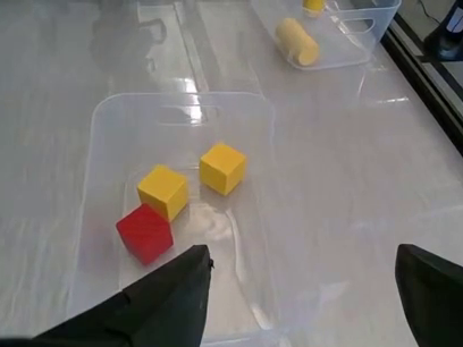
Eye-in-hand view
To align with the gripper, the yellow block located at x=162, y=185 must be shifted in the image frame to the right.
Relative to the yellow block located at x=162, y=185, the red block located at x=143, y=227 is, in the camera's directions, 0.8 cm left, 3.3 cm down and 2.5 cm back.
